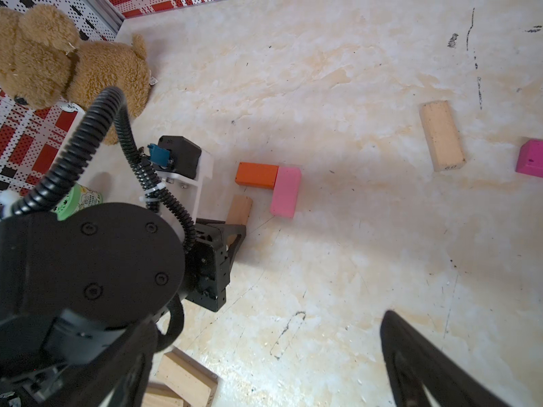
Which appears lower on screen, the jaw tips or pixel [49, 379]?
In the photo, pixel [49, 379] appears lower than the jaw tips.

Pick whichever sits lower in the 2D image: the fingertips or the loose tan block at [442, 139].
The fingertips are lower in the 2D image.

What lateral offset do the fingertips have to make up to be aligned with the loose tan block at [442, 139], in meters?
Just about 0.193 m right.

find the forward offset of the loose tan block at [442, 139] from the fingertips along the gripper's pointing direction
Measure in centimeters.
18.9 cm in the pointing direction.

